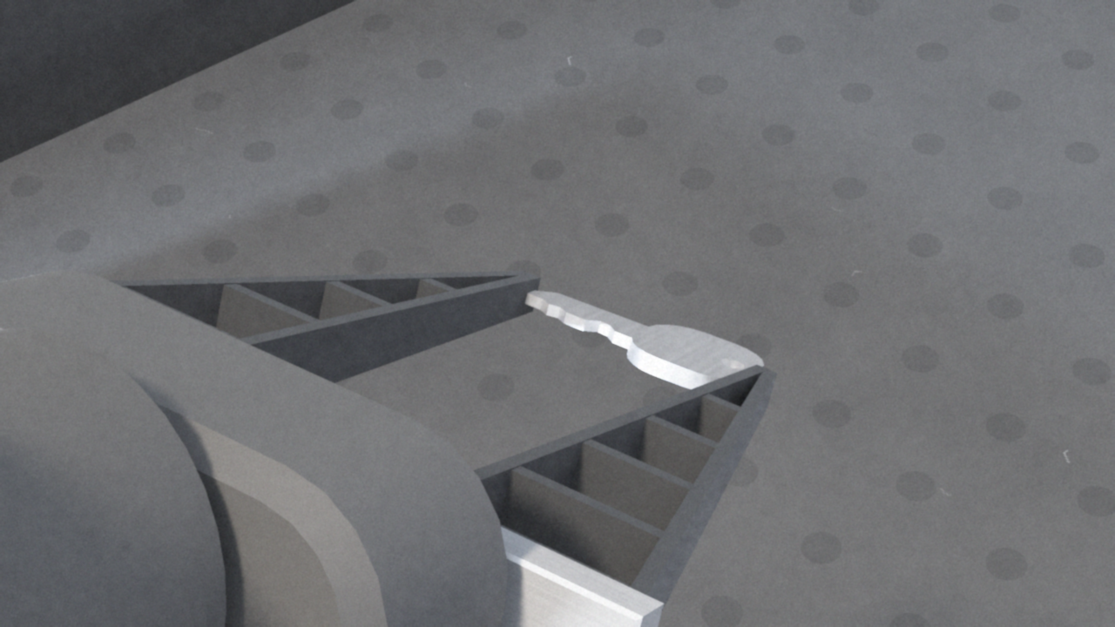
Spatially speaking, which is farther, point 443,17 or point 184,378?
point 443,17

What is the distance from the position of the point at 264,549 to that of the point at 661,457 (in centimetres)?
9.1

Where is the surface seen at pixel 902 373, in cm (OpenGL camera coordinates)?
(11.6, -2.0, -67.4)

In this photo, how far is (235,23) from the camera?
0.893 meters

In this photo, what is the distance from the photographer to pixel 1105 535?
621 mm

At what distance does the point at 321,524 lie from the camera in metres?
0.200

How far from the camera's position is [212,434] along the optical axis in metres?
0.207

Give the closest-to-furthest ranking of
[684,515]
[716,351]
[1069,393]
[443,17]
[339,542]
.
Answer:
1. [339,542]
2. [684,515]
3. [716,351]
4. [1069,393]
5. [443,17]

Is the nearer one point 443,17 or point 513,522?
point 513,522

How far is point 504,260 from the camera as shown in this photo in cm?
72.3

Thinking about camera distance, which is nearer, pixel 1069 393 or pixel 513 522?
pixel 513 522

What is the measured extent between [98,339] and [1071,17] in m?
0.650

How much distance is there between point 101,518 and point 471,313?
0.136m

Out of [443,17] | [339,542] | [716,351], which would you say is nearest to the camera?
[339,542]

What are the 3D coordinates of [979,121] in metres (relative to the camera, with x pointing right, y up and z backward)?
(0.161, 0.073, -0.764)

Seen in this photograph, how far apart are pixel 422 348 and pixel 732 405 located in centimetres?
5.0

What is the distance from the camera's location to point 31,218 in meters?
0.753

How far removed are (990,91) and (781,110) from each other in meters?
0.082

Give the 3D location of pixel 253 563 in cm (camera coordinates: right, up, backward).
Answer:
(-3.1, -2.5, -20.3)

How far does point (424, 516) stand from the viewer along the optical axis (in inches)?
8.22

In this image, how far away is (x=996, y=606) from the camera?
0.604 meters

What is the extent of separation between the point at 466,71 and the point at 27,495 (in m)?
0.630

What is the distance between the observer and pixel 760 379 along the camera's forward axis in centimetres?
31.2
